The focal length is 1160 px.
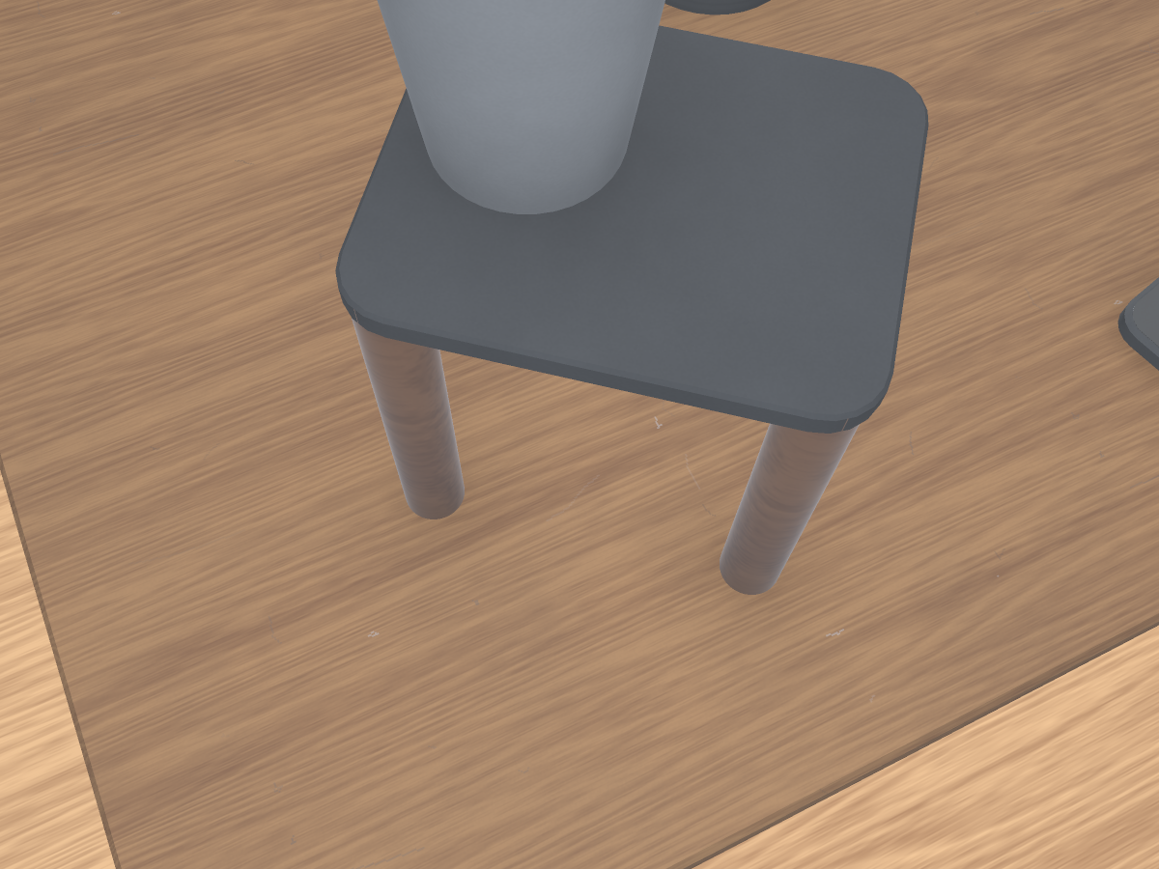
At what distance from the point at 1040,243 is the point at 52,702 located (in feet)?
3.155

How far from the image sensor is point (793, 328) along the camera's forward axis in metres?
0.252

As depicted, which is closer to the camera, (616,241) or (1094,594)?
(616,241)

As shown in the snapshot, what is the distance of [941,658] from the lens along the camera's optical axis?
342 millimetres

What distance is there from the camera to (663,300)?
25.5 centimetres

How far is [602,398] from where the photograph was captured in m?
0.378

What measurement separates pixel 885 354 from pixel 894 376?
0.139 meters

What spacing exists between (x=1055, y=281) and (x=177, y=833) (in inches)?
13.02

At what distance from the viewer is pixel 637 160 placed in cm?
27.2

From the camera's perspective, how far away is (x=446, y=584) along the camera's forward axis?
0.349 meters

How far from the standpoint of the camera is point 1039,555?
357 mm

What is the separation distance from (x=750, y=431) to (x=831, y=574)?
0.053m

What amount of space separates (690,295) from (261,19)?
10.84 inches

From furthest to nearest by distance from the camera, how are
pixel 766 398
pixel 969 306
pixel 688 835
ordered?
pixel 969 306, pixel 688 835, pixel 766 398

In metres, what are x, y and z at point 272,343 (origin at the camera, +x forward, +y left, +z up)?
(0.385, 0.102, 0.030)

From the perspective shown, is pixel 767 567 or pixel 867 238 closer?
pixel 867 238

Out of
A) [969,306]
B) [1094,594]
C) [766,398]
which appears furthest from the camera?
[969,306]

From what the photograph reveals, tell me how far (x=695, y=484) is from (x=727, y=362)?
12.1 centimetres

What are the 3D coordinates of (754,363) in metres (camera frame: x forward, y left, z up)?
(0.248, -0.038, 0.015)

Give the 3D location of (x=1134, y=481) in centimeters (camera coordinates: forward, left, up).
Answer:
(36.9, -17.7, -1.5)

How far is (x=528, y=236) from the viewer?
10.31 inches

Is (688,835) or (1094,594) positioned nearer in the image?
(688,835)

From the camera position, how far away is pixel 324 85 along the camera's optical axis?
0.434 metres
